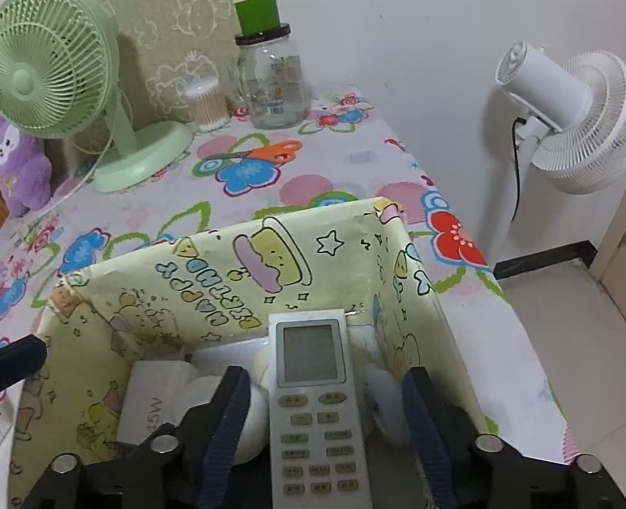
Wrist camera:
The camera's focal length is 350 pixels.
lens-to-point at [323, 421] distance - 15.1 cm.
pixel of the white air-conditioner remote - [314, 410]
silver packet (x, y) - No silver packet in view.
